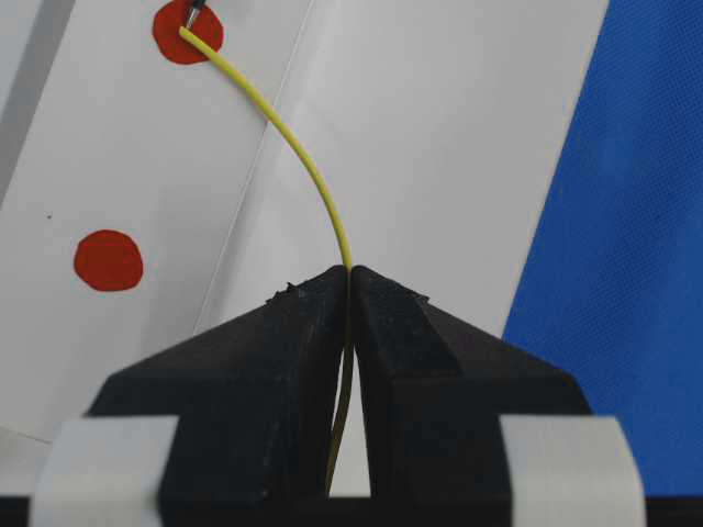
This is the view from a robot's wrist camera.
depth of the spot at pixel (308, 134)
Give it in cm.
19.9 cm.
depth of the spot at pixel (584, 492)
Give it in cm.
6.3 cm.
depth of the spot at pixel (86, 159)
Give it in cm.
17.1 cm.
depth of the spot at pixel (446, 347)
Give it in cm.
9.5 cm.
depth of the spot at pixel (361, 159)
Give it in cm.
20.2 cm.
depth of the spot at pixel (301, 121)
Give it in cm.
19.8 cm.
